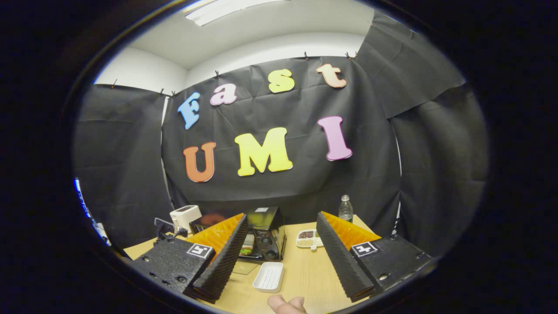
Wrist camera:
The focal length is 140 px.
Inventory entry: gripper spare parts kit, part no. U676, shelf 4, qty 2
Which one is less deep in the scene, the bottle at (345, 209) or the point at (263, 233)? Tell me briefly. The point at (263, 233), I think.
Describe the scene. A fisheye view shows two dark gripper jaws with orange parts reaching over a light wooden table. On the table are a clear bottle, a white tray and some other items, and fingertips show at the bottom edge. Behind it, black cloth hangs with large colourful letters on it.
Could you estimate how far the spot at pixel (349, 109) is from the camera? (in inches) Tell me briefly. Looks like 31.3 inches.
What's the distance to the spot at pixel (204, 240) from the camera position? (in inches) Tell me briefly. 3.1 inches, roughly.
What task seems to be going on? The open gripper seems to be reaching over the table, but the exact task isn't clear.
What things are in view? Gripper jaws, table, bottle, white tray, black cloth, colourful letters, fingertips
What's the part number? U676
